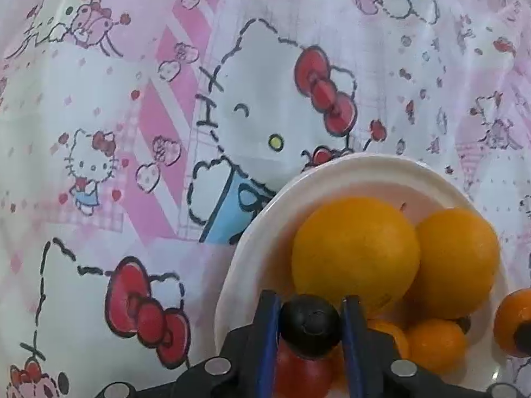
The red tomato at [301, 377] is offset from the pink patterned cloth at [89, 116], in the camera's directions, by 0.093 meters right, 0.116 meters down and 0.019 meters forward.
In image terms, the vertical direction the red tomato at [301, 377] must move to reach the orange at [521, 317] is up.
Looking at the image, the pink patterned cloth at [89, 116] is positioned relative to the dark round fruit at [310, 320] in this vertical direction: up.
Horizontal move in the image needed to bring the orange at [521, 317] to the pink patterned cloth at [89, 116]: left.
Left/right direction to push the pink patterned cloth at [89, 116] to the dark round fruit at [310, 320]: right.
